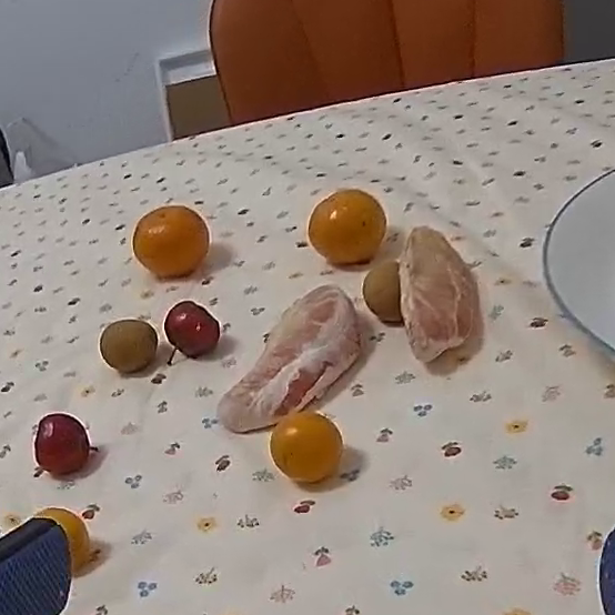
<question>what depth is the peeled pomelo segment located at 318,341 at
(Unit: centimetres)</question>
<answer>Around 34.5 centimetres.</answer>
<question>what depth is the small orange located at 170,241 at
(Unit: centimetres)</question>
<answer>Around 45.3 centimetres.</answer>
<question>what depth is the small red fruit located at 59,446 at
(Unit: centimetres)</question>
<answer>Around 33.0 centimetres.</answer>
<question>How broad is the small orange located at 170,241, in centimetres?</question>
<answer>Looks like 4.4 centimetres.</answer>
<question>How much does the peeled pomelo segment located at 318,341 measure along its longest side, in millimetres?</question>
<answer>About 76 millimetres.</answer>
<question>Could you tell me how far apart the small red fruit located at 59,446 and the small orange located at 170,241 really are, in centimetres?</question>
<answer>It's about 15.9 centimetres.</answer>
